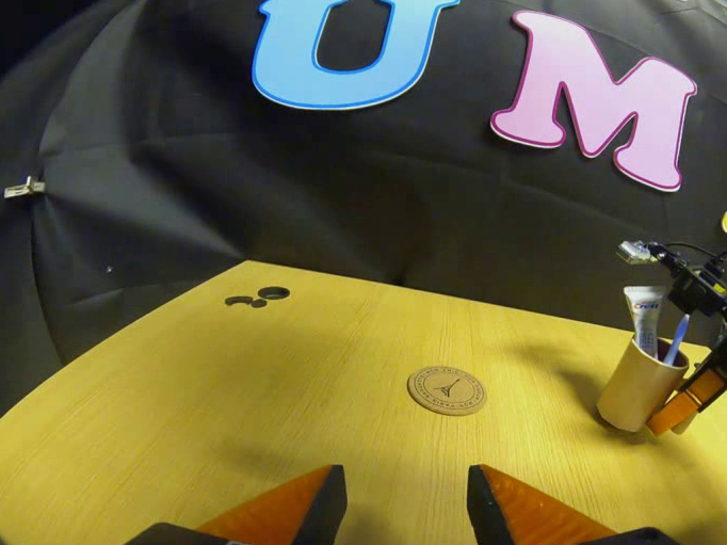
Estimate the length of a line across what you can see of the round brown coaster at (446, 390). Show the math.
Physical span ≈ 9.2 cm
Edge pixels: (406, 383), (486, 399)
Apparent span = √((486 − 406)² + (399 − 383)²) = 82 px
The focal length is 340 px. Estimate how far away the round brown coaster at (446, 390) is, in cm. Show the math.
Distance = focal length × physical span / apparent span = 340 × 9.2 / 82 = 38.1 cm
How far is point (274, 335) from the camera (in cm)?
41.8
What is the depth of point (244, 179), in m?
0.49
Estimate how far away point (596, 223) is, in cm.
50.0
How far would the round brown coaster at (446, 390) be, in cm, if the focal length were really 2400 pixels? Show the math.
Distance = focal length × physical span / apparent span = 2400 × 9.2 / 82 = 269.3 cm
